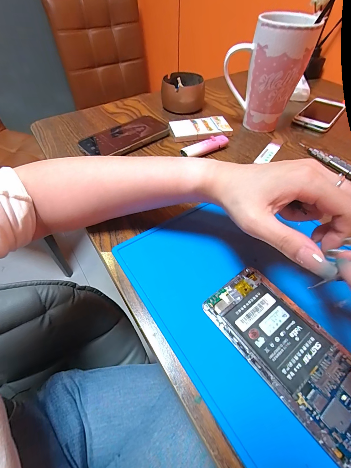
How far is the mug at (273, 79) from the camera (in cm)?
38.9
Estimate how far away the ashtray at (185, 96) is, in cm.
48.1
